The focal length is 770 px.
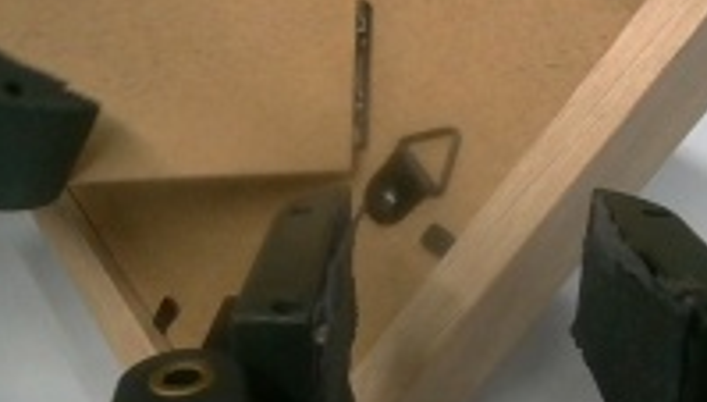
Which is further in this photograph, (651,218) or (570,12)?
(570,12)

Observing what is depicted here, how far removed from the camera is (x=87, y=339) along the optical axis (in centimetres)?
18.0

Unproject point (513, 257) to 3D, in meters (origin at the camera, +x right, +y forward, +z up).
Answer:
(0.020, 0.095, -0.007)

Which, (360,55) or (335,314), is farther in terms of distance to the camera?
(360,55)

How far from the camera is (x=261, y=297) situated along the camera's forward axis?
2.86 inches

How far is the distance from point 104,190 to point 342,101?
67mm

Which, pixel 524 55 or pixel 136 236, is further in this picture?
pixel 136 236

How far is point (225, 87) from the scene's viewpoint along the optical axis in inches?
5.07

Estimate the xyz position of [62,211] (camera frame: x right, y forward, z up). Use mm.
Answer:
(-63, 172, -2)

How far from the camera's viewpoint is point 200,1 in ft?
0.435

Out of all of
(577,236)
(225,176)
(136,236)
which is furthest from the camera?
(136,236)

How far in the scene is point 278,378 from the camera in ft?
0.231

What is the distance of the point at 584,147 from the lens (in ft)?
0.309

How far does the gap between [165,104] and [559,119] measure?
6.4 cm

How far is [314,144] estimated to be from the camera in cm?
12.9

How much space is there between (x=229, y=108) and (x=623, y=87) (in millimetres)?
63

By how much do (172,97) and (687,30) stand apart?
7.8cm

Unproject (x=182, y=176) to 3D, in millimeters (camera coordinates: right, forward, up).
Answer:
(-27, 123, 4)

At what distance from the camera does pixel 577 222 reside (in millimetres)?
99

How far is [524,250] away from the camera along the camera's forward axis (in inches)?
3.76

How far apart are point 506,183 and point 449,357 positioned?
0.078 feet

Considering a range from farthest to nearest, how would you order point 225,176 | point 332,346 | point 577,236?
point 225,176 > point 577,236 > point 332,346

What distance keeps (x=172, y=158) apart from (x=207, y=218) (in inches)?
1.16
